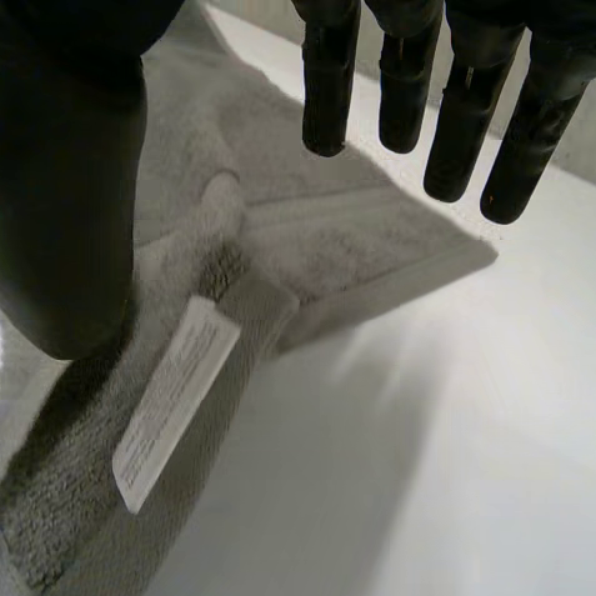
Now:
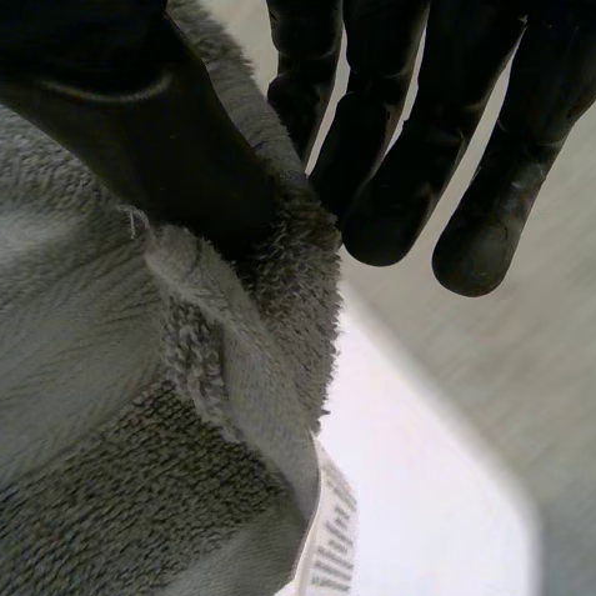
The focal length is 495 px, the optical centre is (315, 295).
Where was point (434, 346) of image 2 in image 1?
[580, 145]
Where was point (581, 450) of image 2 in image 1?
out of view
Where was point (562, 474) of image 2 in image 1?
out of view
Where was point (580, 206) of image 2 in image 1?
out of view
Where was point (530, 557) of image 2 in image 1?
out of view
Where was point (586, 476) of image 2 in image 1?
out of view
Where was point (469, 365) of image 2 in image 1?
out of view
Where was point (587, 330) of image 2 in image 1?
out of view
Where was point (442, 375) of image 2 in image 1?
out of view
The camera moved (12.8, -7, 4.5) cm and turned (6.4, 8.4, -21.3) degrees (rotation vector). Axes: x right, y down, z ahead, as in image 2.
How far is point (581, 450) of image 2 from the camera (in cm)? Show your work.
Same point in image 1: out of view, so can't triangulate
Depth by eye ≈ 60.9 cm
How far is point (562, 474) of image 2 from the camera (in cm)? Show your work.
Same point in image 1: out of view, so can't triangulate
Depth by eye ≈ 62.5 cm
